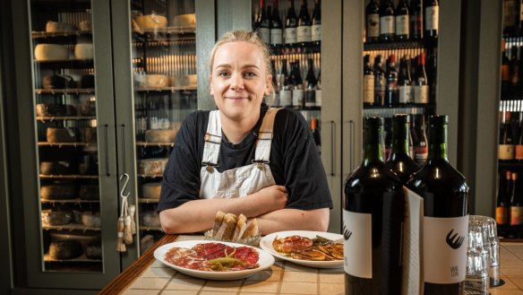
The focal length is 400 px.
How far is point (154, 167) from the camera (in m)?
2.922
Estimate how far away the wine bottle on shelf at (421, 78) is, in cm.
275.4
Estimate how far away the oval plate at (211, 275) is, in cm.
96.3
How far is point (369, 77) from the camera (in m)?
2.738
